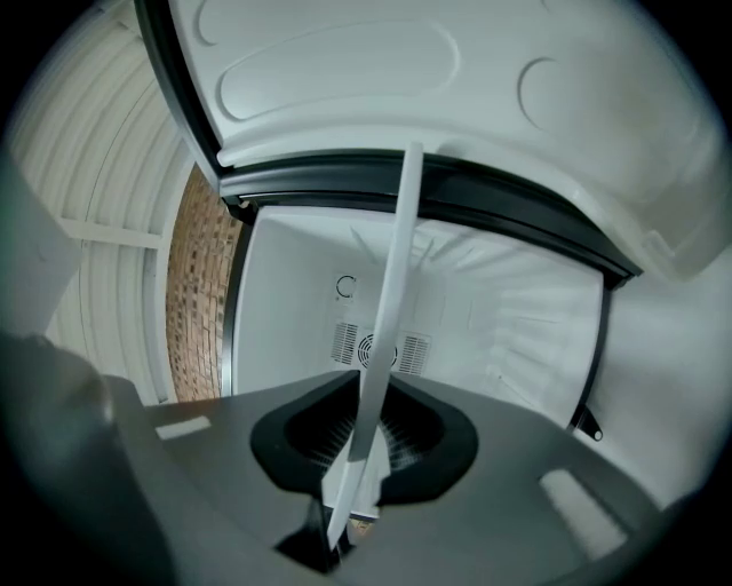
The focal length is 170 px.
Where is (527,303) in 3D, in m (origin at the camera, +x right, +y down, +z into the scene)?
(0.290, 0.029, 0.244)

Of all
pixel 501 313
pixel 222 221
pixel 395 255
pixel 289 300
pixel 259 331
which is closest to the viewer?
pixel 395 255

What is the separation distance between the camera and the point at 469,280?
0.316 meters

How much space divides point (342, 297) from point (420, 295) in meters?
0.158

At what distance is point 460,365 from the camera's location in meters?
0.311

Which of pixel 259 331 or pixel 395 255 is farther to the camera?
pixel 259 331

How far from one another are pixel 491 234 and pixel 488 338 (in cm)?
27.7

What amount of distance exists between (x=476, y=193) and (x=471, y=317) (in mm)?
292

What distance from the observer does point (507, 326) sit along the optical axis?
0.288m

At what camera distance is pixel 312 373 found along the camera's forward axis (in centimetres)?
32.5

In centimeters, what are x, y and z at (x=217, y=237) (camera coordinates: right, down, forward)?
(-70.3, -23.9, 64.9)

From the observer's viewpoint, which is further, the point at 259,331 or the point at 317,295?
the point at 317,295

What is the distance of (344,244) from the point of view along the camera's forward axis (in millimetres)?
231

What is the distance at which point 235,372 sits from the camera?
0.161 metres

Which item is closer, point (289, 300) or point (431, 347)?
point (289, 300)

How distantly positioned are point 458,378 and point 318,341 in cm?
30.0

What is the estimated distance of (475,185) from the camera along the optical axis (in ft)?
0.275

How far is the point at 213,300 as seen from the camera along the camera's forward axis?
653 mm

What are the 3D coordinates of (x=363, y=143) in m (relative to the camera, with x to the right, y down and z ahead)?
(-0.002, -0.077, 0.076)

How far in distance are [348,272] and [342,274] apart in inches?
0.49

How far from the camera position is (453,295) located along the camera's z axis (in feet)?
1.053

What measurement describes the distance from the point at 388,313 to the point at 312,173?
0.328 feet

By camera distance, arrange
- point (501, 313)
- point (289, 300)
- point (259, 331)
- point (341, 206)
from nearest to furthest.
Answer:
point (341, 206), point (259, 331), point (289, 300), point (501, 313)
